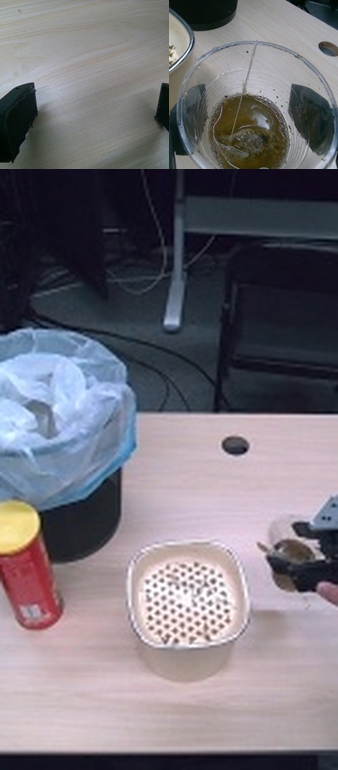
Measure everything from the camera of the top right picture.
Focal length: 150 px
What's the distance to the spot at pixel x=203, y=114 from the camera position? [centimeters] 9.6 cm
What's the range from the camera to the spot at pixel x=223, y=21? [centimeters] 34.8 cm
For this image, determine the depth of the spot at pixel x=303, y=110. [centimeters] 9.5 cm
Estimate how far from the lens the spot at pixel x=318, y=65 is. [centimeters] 33.3 cm
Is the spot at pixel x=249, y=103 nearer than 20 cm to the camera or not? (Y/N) Y
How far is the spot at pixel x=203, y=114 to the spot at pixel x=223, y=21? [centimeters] 30.4 cm
